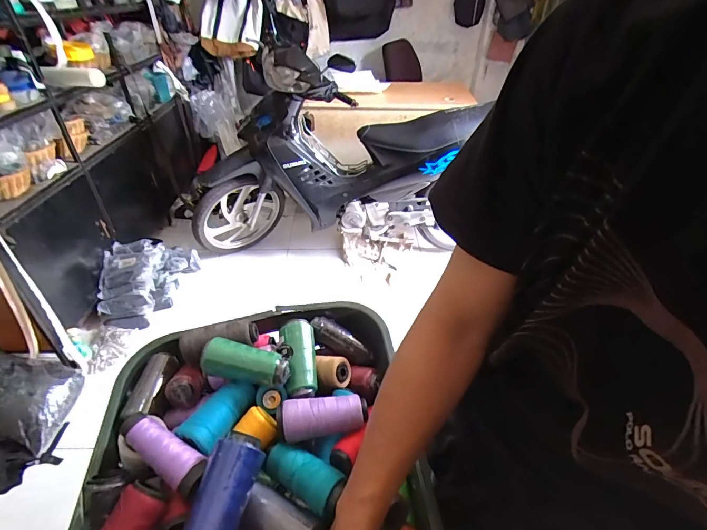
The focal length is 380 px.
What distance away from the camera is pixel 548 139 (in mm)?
226

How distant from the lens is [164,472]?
0.428 m

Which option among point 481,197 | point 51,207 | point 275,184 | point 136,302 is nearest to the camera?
point 481,197

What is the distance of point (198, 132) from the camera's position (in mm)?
2414

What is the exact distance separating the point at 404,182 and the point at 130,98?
4.554ft

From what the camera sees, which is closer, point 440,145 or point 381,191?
point 440,145

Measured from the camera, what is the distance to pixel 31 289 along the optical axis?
126.4 centimetres

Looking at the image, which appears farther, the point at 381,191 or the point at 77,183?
the point at 381,191

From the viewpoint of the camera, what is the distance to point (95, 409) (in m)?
1.392

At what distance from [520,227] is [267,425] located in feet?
1.296

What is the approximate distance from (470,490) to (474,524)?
1.47 inches

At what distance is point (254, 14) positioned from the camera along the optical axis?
2.310 m

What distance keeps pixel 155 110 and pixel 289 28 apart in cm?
98.1

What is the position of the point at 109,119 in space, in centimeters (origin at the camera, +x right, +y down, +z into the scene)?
(-107.5, -64.0, 166.4)

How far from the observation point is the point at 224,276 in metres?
2.053

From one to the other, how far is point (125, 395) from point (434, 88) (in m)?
2.673

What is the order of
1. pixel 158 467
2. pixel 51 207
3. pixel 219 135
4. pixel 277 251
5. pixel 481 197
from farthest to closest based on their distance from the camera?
pixel 219 135 → pixel 277 251 → pixel 51 207 → pixel 158 467 → pixel 481 197

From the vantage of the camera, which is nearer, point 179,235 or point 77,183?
point 77,183

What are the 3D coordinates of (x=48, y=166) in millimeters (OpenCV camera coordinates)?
(-1101, -357, 1363)

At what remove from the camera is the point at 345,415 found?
490 millimetres

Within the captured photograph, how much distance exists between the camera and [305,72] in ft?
4.771

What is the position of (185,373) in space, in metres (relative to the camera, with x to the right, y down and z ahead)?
(-0.245, 0.157, 0.548)

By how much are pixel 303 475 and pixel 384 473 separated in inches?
5.67
